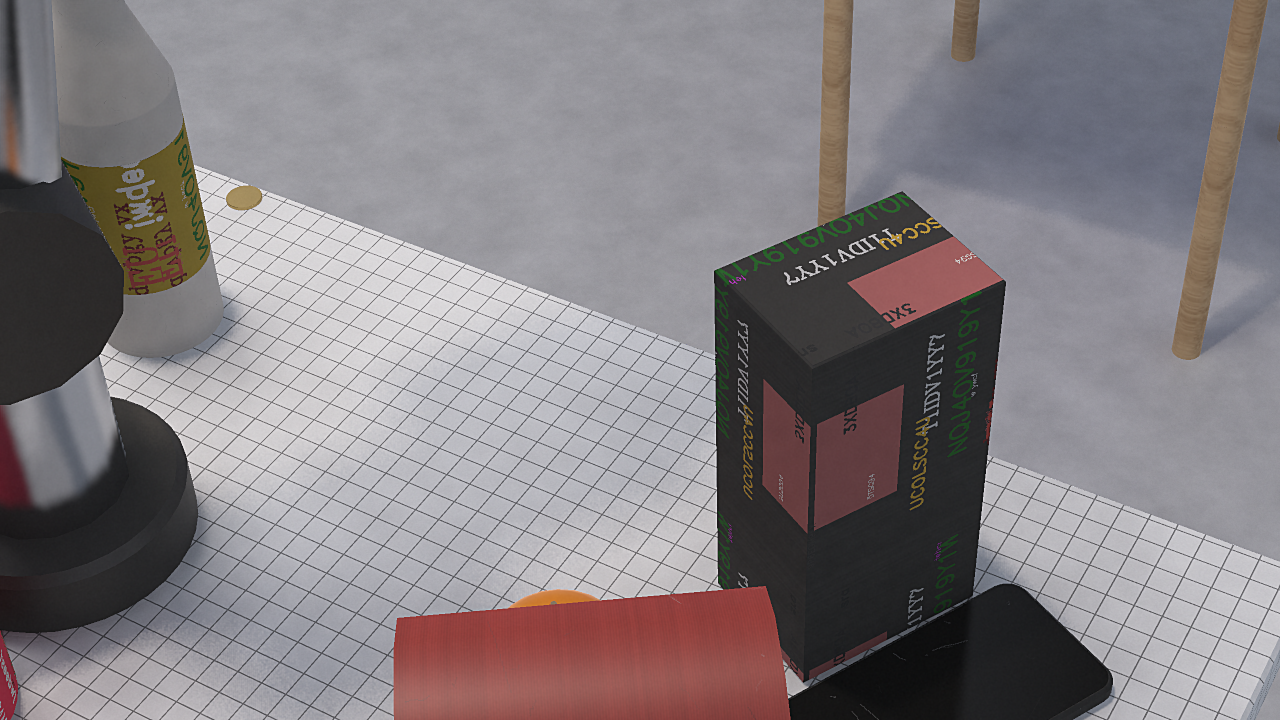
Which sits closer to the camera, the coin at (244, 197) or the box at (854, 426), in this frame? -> the box
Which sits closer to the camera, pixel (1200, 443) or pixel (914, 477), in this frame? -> pixel (914, 477)
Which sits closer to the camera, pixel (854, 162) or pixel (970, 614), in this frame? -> pixel (970, 614)
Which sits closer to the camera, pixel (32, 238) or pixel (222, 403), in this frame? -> pixel (32, 238)
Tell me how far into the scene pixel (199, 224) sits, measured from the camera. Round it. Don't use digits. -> forty inches
